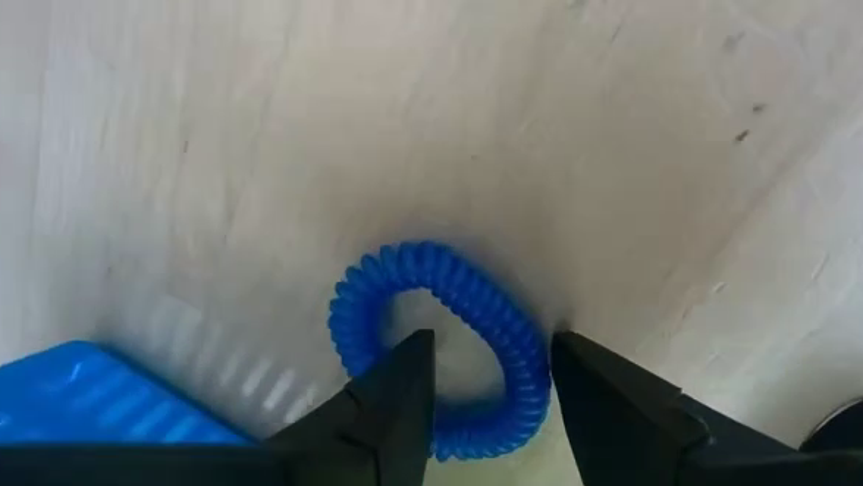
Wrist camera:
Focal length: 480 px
[request] What's the left-right and up-down distance between where the gripper is pointing and the blue basket near 97,397? Spell it out.
[reply] Left by nine centimetres / down by one centimetre.
[request] What's the camera's distance to the blue basket near 97,397? Spell it out.
[reply] Ten centimetres.
